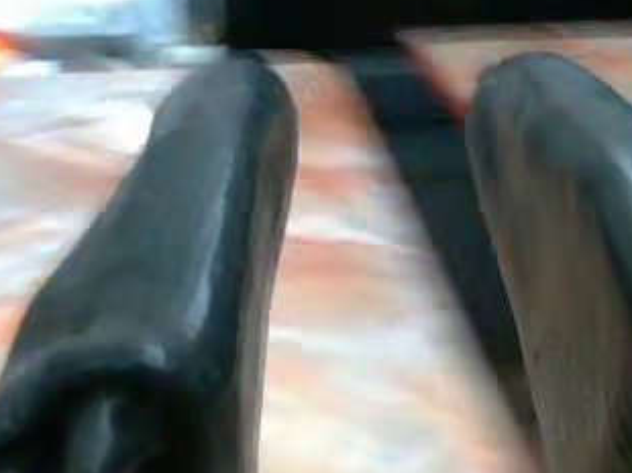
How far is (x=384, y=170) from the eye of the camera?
1.923 feet

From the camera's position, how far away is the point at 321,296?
1.404ft

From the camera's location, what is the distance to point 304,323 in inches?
16.03

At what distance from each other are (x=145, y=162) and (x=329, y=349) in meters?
0.320

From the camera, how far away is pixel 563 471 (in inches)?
3.16

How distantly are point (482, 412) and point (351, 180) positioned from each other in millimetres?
259

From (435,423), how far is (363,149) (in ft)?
1.068

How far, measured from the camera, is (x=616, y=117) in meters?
0.074

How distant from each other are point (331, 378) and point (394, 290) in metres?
0.082

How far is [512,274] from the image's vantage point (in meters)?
0.090

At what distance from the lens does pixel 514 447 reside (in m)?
0.323

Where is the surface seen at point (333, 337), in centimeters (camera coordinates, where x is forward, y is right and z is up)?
(39.6, 0.9, -4.8)

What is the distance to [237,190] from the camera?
6.8 cm

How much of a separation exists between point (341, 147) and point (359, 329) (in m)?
0.260

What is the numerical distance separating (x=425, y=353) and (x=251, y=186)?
32.2 cm

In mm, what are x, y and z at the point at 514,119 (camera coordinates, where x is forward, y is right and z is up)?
(84, 21, 12)

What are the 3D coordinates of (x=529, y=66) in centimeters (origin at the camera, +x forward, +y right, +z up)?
(8.8, 2.4, 1.9)

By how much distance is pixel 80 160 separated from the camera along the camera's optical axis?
0.613m
